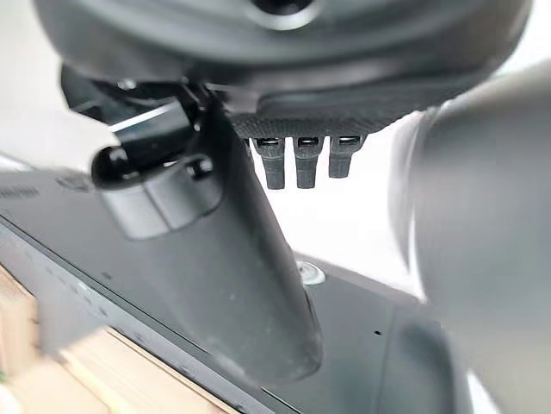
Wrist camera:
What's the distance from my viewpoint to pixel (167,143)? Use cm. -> 5.7
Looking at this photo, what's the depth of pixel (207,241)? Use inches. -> 2.4
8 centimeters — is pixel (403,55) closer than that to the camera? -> Yes
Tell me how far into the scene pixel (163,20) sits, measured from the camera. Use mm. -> 41
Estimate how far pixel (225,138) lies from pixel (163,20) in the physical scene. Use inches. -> 1.0
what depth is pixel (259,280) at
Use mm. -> 73
